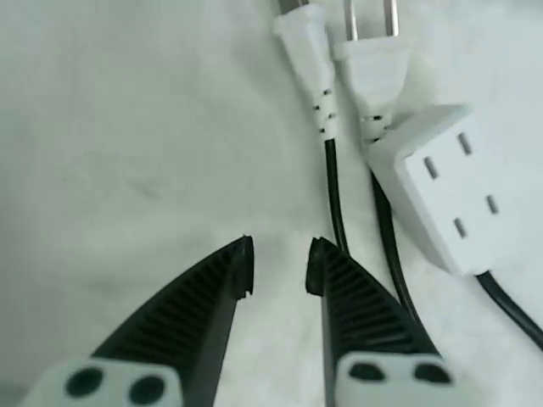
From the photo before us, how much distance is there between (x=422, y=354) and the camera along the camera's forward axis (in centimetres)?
8.0

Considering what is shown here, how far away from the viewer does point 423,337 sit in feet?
0.279

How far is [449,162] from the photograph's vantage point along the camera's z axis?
0.358 ft

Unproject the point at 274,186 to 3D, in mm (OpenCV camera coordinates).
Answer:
(-2, -6, 134)

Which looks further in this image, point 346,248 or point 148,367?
point 346,248

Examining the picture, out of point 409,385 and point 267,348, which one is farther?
point 267,348

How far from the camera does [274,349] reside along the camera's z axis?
14.4 centimetres

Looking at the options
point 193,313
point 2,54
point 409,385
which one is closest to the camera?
point 409,385

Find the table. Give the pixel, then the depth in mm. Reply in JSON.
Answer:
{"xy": [128, 126], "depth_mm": 130}

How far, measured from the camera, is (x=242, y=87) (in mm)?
129

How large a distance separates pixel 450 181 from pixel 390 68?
3.9 centimetres

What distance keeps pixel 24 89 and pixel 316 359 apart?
13.9 cm

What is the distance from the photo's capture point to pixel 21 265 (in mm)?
136

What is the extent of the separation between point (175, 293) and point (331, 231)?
0.060 meters

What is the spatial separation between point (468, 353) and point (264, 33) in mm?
138

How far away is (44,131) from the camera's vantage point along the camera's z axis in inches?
5.11

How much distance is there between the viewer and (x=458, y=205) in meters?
0.112

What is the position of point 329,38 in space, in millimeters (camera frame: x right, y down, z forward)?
(16, -55, 127)

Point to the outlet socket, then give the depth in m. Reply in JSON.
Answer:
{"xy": [450, 191], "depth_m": 0.111}
